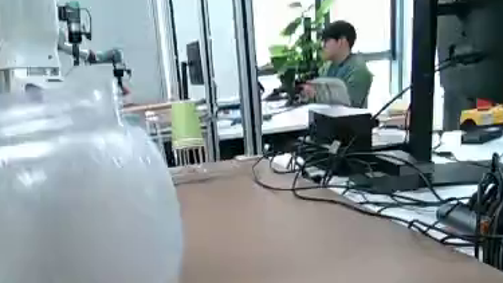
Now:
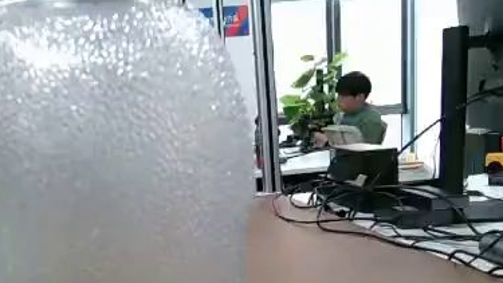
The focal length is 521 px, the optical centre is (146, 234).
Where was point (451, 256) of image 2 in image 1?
[411, 225]
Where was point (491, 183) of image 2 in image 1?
[464, 141]
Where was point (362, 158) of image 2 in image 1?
[339, 123]
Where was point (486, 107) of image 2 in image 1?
[454, 73]
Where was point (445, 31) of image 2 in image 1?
out of view
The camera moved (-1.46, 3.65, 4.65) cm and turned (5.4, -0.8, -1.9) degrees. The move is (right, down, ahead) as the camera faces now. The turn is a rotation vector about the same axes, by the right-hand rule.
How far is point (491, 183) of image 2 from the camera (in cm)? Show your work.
Match in image 1: (464, 141)
Lens distortion: small
Without the rotation = (464, 141) rotated by (-5.4, 0.8, 1.9) degrees = (472, 201)
Parallax in x = 472 - 491 = -19 px
Pixels from centre = 472 - 146 = 326 px
Depth = (focal length * move right - pixels from centre * move ahead) / parallax = (521 * (-1.46) - 326 * 4.65) / (-19) = (-760.66 - 1515.9) / (-19) = -2276.56 / (-19) = 119.8 cm
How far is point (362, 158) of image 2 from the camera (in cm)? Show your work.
Match in image 1: (339, 123)
Lens distortion: small
Without the rotation = (339, 123) rotated by (-5.4, 0.8, 1.9) degrees = (347, 179)
Parallax in y = 179 - 158 = 21 px
Pixels from centre = 179 - 234 = -55 px
Depth = (focal length * move down - pixels from centre * move ahead) / parallax = (521 * 3.65 - (-55) * 4.65) / 21 = (1901.65 - (-255.75)) / 21 = 2157.4 / 21 = 102.7 cm
